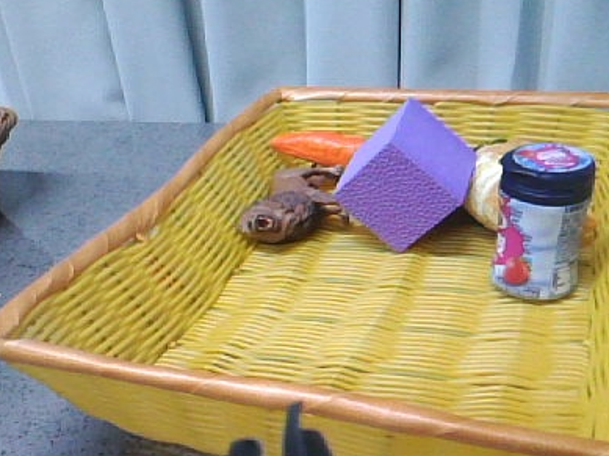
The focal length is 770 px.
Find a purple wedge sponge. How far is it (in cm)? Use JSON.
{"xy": [406, 177], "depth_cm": 46.6}
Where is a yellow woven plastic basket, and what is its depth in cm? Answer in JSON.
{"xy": [180, 329], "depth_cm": 43.8}
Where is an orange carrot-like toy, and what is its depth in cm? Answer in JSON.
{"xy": [323, 146], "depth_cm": 56.2}
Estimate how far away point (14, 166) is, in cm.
72.1
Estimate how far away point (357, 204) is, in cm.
48.9
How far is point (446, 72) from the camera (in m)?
0.70
